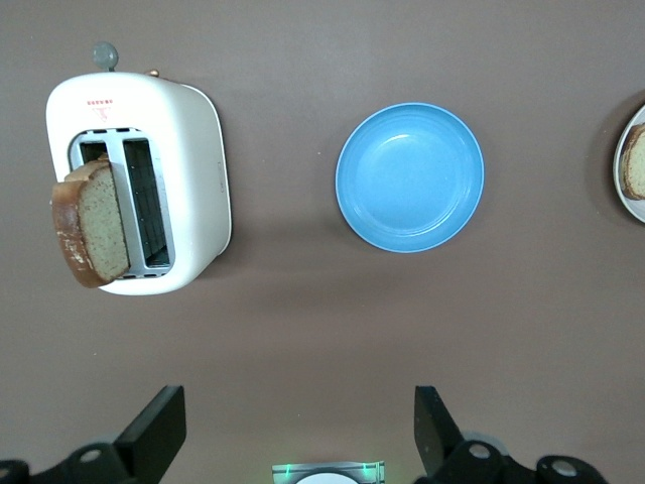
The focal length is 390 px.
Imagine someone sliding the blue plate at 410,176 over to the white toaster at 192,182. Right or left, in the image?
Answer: left
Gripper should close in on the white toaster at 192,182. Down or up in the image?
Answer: up
